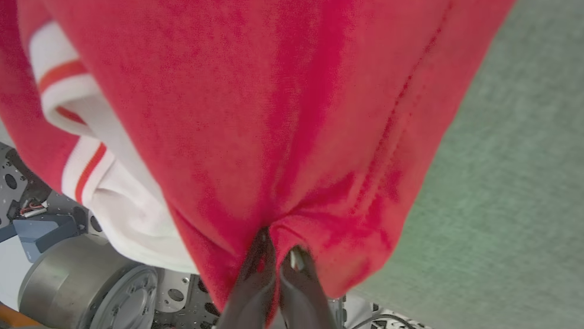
(1) Compute the depth of point (566, 32) in camera coordinates. In centimeters, please.
Solution: 7.5 centimeters.
(2) Find the distance between point (571, 31) and point (555, 90). In centimeters, please.
Solution: 1.4 centimeters.
(3) Tell me whether point (571, 31) is closer to the camera than point (461, 183). Answer yes or no.
Solution: Yes.
(4) What's the depth of point (522, 42) in this frame, in centimeters?
Solution: 7.8 centimeters.
